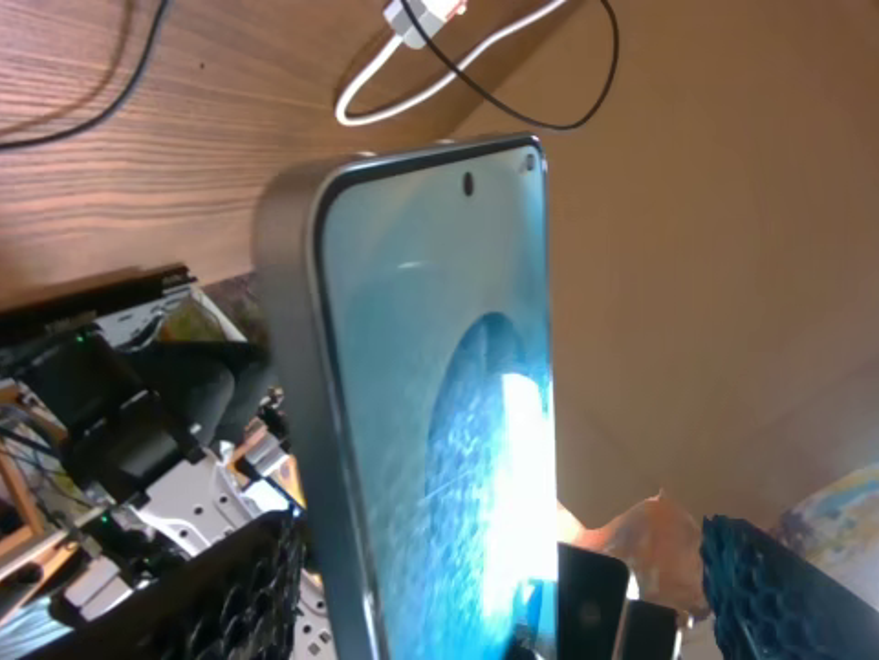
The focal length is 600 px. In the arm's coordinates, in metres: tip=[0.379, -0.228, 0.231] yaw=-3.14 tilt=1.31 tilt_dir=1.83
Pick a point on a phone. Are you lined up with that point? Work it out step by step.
Phone: at (405, 274)
Spot straight below the gripper: (470, 501)
Offset right in the picture ≈ 0.019 m (measured in the arm's xy plane; from this camera angle, the point appears left of the landing spot)
Offset up in the picture ≈ 0.018 m
Picture right, in the arm's axes = (cos(yaw), sin(yaw)) = (cos(-3.14), sin(-3.14)) = (-1.000, -0.002)
Picture up, in the arm's axes = (-sin(yaw), cos(yaw)) = (0.002, -1.000)
Move = offset right · picture right + offset up · picture up = 0.019 · (-1.000, -0.002) + 0.018 · (0.002, -1.000) = (-0.019, -0.018) m
New position = tip + move = (0.379, -0.228) + (-0.019, -0.018) = (0.360, -0.246) m
Distance to move = √((-0.019)² + (-0.018)²) = 0.026 m
Lined up (within 0.02 m)? 0.026 ≥ 0.02, so no
